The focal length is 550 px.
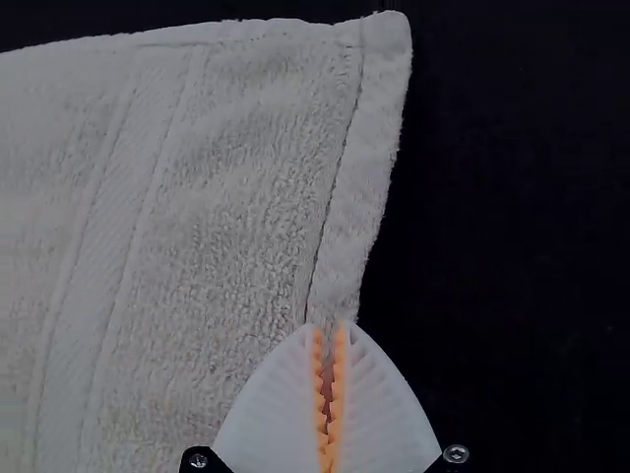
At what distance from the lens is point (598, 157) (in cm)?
14.1

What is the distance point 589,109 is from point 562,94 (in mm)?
10

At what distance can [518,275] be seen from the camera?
5.37 inches

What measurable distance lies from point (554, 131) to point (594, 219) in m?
0.030

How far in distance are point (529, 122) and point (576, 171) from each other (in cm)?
2.1

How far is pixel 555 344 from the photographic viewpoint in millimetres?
128

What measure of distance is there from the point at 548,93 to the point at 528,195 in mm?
38

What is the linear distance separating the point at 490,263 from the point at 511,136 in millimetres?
40

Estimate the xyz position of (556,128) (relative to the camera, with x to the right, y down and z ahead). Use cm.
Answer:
(7.1, -3.6, 14.7)

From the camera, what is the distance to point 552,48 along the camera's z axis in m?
0.157

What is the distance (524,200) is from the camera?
0.143 metres

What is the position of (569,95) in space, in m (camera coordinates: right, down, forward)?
(0.079, -0.049, 0.150)

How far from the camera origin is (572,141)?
0.145 meters

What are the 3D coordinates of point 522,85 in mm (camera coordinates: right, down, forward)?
(63, -52, 155)

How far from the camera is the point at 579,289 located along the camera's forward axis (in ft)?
0.429

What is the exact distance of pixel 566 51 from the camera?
0.156 meters

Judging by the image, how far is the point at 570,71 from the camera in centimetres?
15.3
